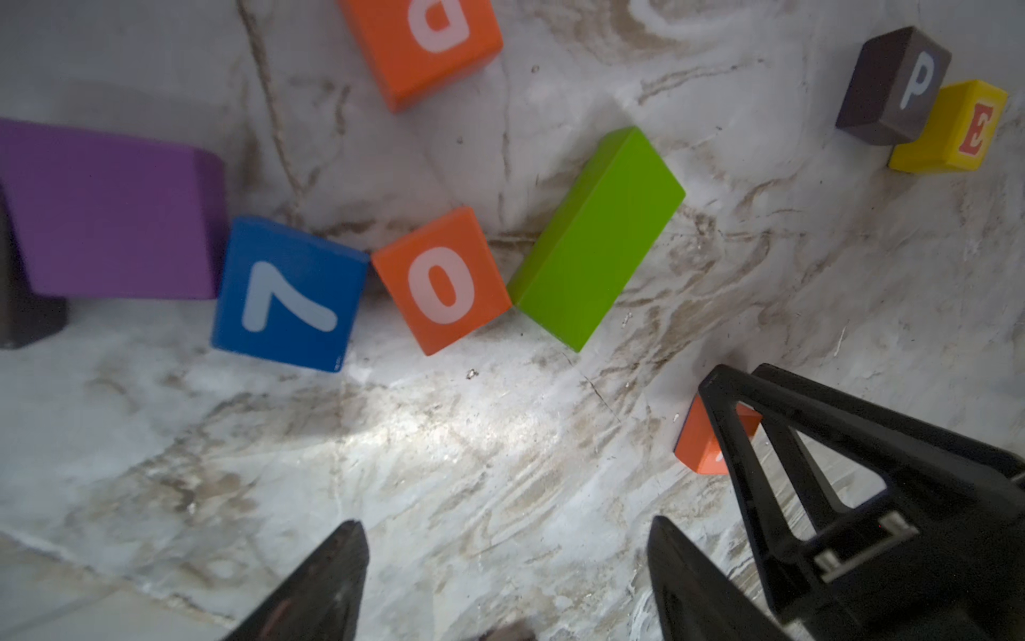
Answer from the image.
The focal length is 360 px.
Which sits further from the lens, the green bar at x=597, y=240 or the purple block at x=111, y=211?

The green bar

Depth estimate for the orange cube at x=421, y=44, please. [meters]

Approximately 0.080 meters

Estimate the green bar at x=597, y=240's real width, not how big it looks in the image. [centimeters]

Approximately 3.1 centimeters

